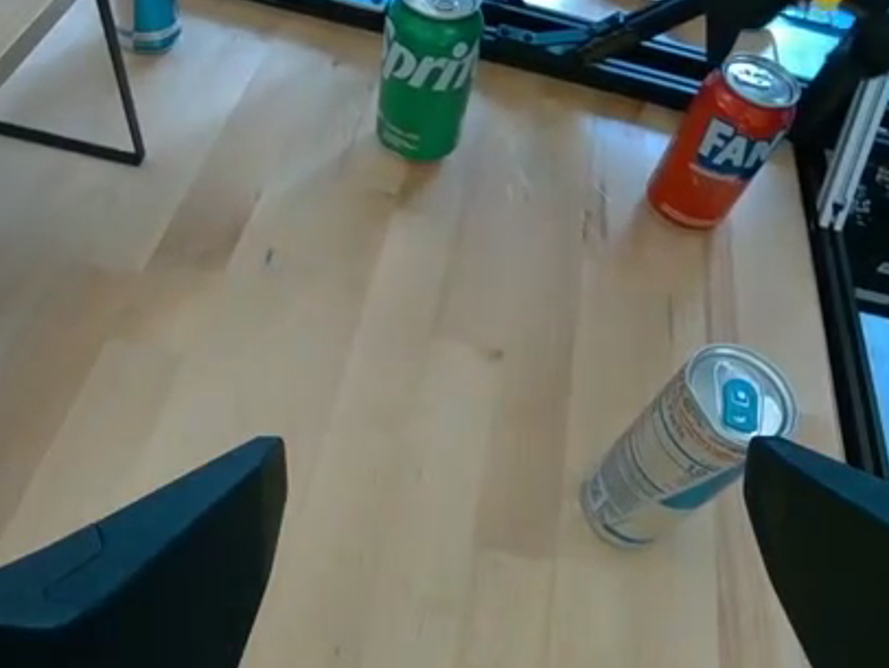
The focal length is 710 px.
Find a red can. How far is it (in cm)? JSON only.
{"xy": [739, 114], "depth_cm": 46.4}
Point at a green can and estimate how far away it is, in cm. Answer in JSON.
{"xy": [432, 29], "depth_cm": 45.1}
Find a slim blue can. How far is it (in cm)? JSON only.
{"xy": [156, 5], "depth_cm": 53.7}
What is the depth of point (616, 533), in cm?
39.4
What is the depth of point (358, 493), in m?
0.397
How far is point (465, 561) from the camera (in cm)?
38.6
